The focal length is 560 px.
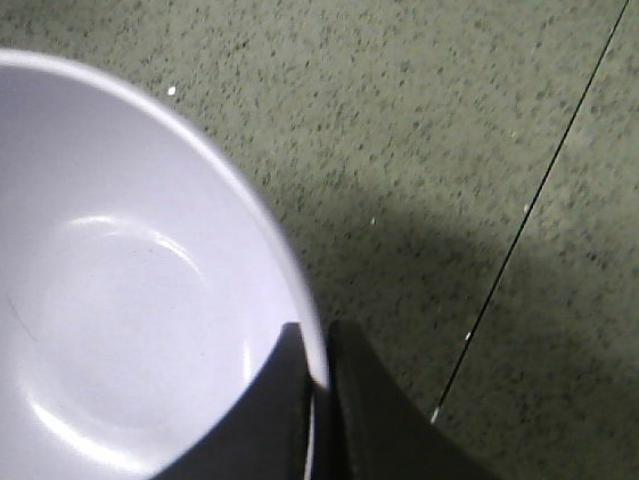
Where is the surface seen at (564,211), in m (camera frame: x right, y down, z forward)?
(0.106, -0.012, 0.246)

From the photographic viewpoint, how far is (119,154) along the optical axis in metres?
0.134

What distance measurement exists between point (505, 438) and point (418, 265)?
7.9 cm

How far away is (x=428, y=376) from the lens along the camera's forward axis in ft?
0.809

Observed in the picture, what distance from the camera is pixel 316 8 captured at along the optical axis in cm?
29.6

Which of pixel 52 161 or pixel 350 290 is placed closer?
pixel 52 161

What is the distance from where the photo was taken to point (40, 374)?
0.162 m

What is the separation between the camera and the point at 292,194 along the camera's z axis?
10.96 inches

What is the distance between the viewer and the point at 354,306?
0.260 m

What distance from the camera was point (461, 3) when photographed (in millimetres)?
276

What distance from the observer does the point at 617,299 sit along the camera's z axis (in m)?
0.235

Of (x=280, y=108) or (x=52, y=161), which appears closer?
(x=52, y=161)

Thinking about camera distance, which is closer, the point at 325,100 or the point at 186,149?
the point at 186,149

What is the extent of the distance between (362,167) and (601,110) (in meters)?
0.109

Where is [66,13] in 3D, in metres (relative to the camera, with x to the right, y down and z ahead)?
(-0.150, -0.135, 0.336)

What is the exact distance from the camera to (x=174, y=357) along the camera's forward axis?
15.4cm

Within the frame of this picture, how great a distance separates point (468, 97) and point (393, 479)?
9.05 inches

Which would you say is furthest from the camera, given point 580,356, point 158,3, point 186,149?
point 158,3

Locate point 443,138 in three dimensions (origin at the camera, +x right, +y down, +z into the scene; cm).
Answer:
(5.8, -4.8, 26.5)

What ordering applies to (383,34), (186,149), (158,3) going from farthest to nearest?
(158,3)
(383,34)
(186,149)

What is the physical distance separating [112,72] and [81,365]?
21.1cm

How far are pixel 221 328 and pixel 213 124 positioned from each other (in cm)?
17.4

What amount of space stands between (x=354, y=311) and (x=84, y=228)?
0.137 meters
